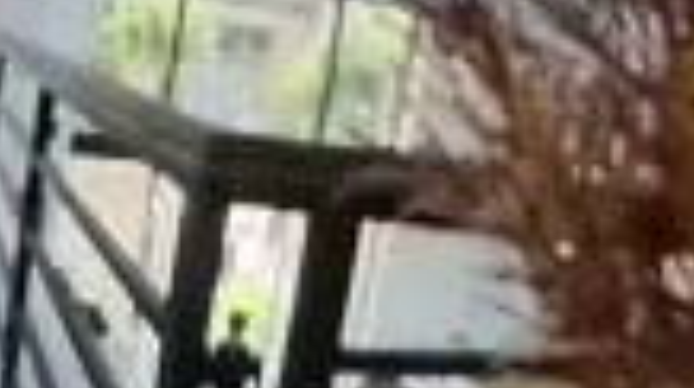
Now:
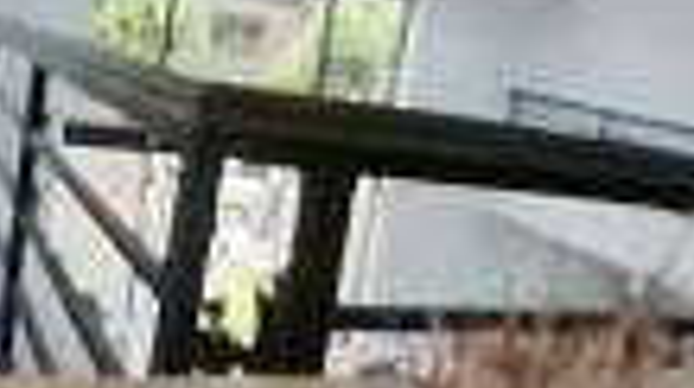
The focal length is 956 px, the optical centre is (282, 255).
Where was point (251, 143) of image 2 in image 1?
[256, 189]
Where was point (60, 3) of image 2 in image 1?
[69, 15]
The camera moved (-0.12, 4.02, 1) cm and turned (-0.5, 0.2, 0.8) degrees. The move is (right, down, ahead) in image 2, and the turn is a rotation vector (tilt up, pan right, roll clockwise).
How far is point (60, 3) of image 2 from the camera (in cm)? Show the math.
In image 1: (69, 15)
Lens distortion: too large to triangulate
Depth by eye ≈ 693.9 cm
